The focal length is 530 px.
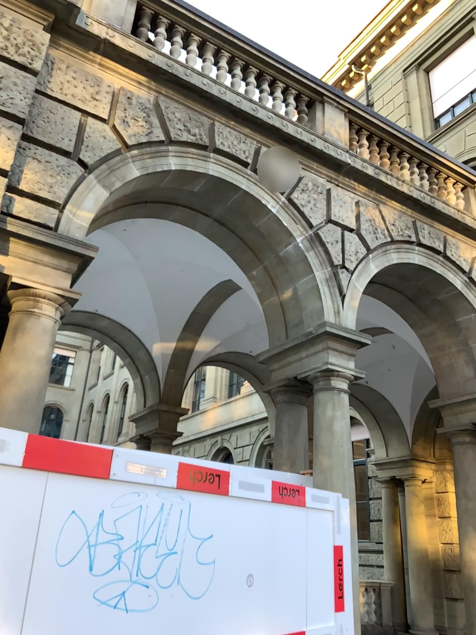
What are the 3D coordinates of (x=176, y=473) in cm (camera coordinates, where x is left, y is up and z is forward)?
(36, -95, 308)

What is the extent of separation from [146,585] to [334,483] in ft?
8.50

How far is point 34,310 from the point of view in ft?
13.0

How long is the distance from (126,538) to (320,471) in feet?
8.73

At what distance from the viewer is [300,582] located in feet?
12.9

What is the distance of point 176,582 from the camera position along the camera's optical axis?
295 cm

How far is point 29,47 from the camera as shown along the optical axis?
433cm

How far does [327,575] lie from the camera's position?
4.29 metres

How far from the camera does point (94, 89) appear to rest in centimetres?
482

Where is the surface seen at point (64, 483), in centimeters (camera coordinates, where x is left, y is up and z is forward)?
(81, -82, 249)

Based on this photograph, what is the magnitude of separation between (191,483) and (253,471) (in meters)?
0.72

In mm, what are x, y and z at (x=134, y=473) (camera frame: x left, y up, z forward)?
(554, -874, 2832)

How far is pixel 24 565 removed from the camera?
2285 millimetres

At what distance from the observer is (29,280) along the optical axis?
394 cm

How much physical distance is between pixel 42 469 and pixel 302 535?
7.79ft

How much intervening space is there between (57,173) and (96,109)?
2.84 ft

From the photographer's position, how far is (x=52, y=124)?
438 centimetres
